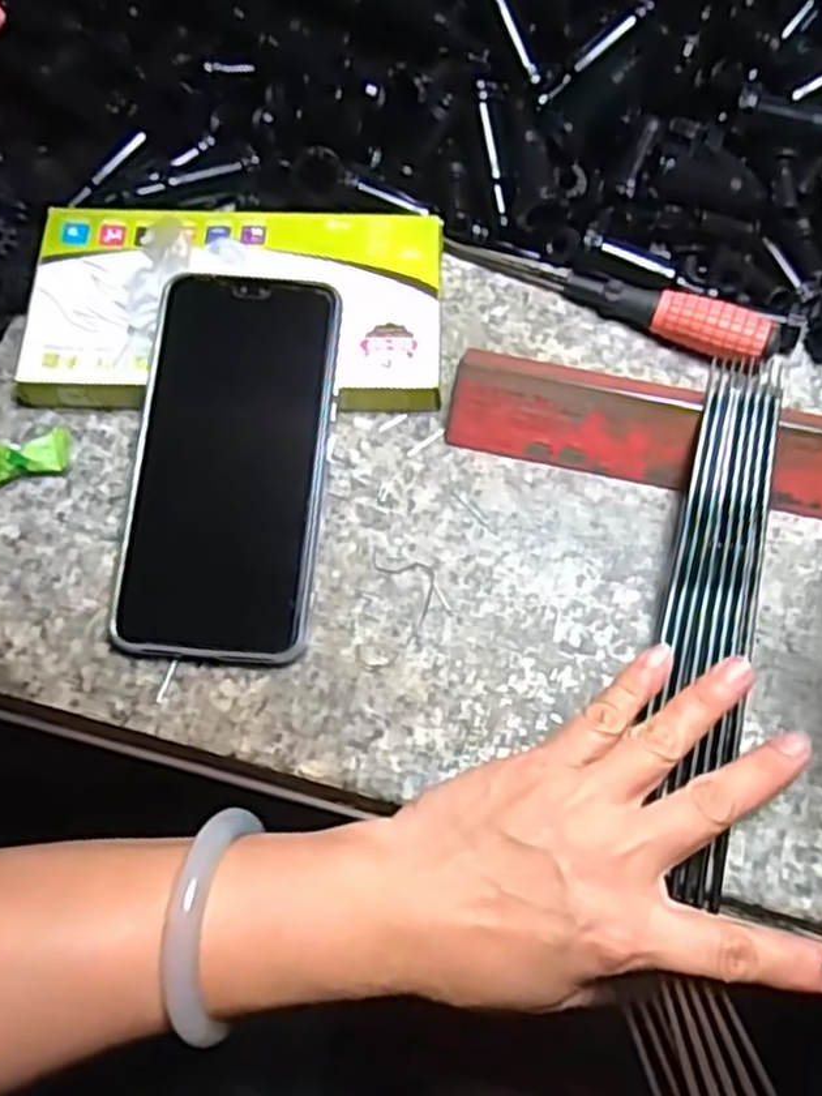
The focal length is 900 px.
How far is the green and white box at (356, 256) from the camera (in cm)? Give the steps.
Opposite edges: (28, 307), (440, 314)
Real size ~ 17.7 cm
Size in pixels = sqrt((440 - 28)**2 + (314 - 307)**2) = 412 px
Distance from the camera = focal length * real size / size in pixels = 900 * 17.7 / 412 = 38.7 cm
